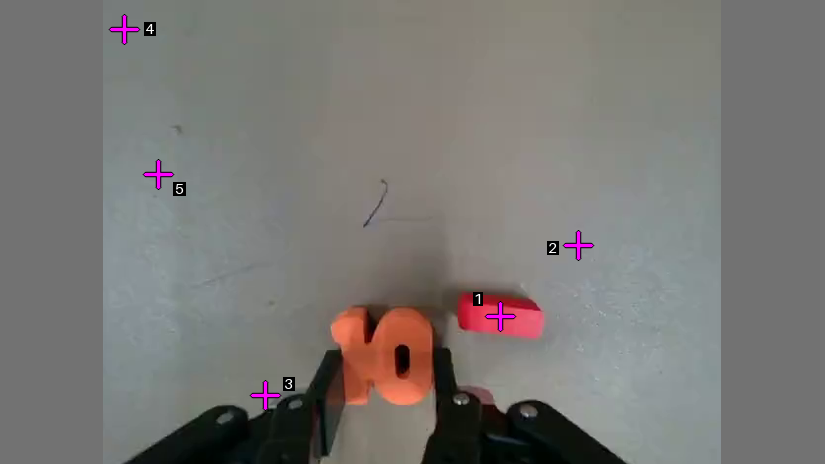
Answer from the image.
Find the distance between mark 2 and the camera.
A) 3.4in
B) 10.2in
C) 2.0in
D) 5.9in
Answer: D)
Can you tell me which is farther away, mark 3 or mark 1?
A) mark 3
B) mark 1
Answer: A)
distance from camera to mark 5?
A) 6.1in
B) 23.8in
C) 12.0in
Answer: A)
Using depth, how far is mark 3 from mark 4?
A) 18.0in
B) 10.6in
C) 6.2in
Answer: C)
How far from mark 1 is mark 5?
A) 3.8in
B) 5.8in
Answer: B)
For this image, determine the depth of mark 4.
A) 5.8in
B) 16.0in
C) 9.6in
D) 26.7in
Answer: A)
